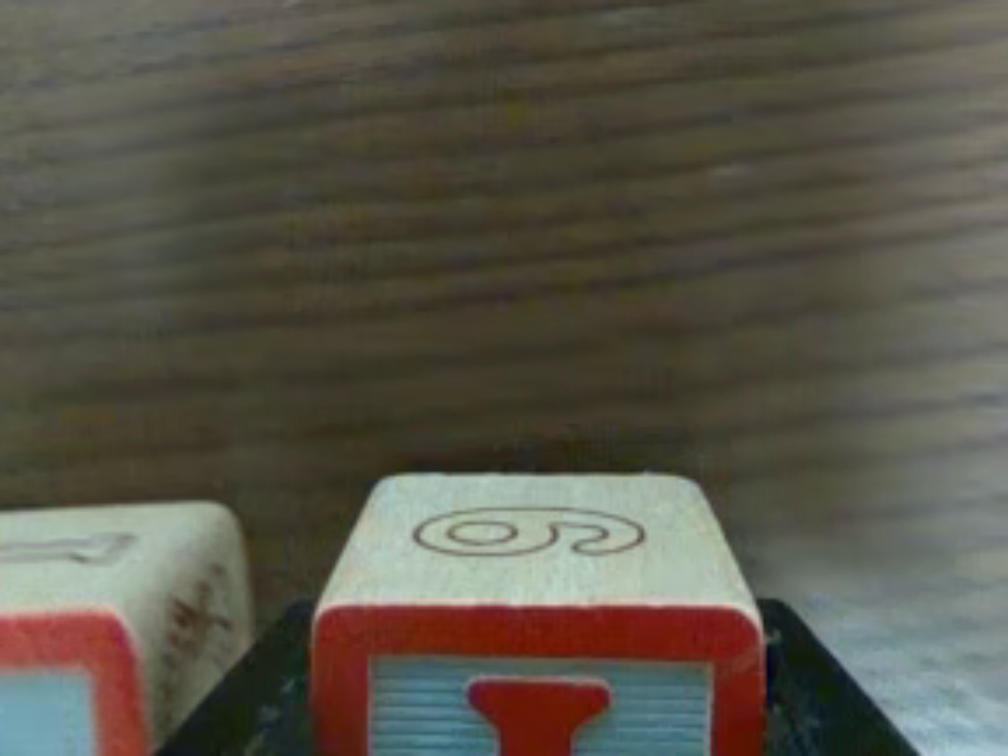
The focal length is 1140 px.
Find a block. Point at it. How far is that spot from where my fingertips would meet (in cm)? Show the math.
Where the fingertips would meet: at (504, 674), depth ≈ 9.5 cm
Block: at (533, 621), depth ≈ 7.3 cm
Forward = object depth − fingertip depth = 7.3 − 9.5 = -2.2 cm
Right of the fingertips ≈ 0.2 cm
Down from the fingertips ≈ -1.1 cm
Total distance = √(forward² + right² + down²) = √((-2.2)² + 0.2² + (-1.1)²) = 2.5 cm
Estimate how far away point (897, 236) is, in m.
0.11
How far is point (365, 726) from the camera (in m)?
0.07
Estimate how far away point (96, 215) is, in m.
0.11
